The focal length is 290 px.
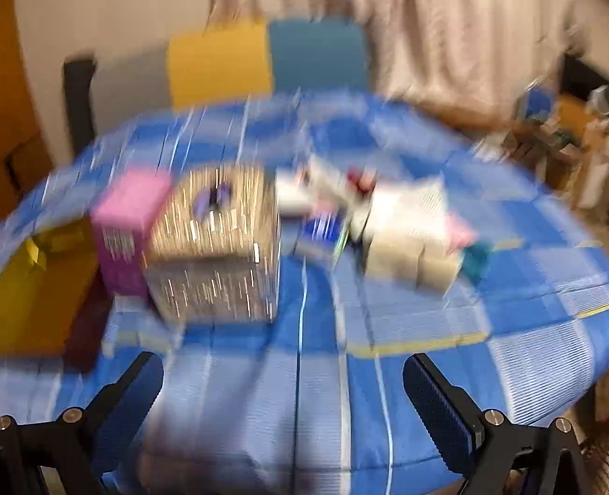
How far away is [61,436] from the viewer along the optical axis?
0.135 ft

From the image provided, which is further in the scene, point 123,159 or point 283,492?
point 123,159

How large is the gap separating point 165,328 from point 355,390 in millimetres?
200

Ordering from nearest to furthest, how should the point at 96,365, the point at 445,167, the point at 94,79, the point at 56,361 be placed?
1. the point at 56,361
2. the point at 96,365
3. the point at 445,167
4. the point at 94,79

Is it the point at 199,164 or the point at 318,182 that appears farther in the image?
the point at 199,164

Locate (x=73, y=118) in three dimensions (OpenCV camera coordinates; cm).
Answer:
(-102.7, -62.1, 90.4)

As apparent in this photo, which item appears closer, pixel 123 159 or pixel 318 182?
pixel 318 182

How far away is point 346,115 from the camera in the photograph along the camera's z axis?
0.678 m

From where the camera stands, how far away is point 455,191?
497 mm

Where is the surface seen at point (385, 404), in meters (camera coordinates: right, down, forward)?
(0.073, 0.134, 0.217)

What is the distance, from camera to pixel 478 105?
1.129 metres

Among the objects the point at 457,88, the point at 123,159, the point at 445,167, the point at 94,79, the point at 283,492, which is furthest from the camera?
the point at 457,88

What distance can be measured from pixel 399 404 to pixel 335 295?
13.4 centimetres

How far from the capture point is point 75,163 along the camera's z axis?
71.5cm

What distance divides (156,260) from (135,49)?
131.0cm

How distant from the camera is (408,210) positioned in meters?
0.344

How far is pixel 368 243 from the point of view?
35.4 cm

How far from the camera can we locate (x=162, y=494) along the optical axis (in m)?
0.149

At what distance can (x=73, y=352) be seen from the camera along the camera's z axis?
20.2 centimetres

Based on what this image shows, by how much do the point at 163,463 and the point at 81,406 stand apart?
0.116 meters

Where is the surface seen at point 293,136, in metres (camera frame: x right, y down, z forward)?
(-0.025, -0.283, 0.701)

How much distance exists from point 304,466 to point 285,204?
11.91 inches

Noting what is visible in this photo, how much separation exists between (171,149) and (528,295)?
2.663 feet
